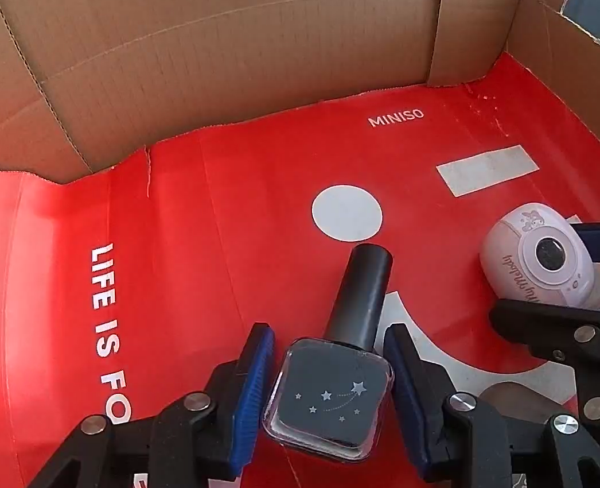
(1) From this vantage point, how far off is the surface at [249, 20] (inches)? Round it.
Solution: 6 in
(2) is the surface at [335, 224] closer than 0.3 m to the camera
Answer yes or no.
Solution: yes
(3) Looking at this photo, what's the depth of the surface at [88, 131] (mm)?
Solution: 157 mm
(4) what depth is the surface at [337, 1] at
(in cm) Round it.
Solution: 14 cm
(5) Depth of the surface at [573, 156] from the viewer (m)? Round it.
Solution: 0.16 m
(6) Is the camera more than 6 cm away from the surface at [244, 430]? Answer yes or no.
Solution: yes
